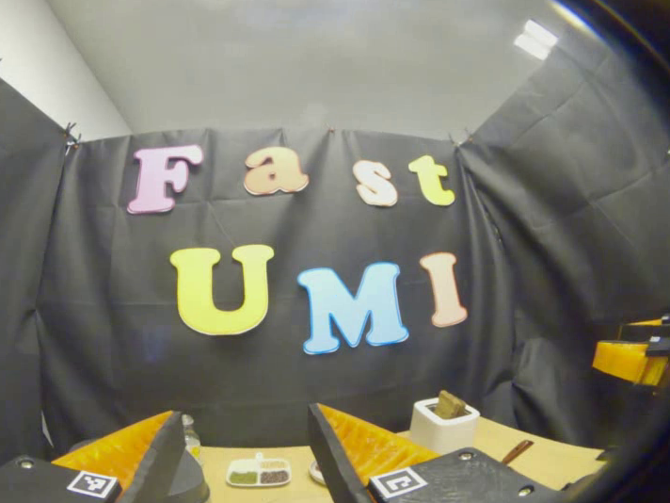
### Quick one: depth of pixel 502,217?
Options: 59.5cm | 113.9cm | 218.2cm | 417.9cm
113.9cm

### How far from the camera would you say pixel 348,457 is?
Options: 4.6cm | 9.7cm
9.7cm

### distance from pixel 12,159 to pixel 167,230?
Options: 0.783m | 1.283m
0.783m

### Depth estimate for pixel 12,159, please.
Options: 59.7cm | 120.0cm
59.7cm

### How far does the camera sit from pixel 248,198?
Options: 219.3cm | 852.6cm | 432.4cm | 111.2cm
111.2cm

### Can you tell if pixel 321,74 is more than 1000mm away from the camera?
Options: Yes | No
Yes

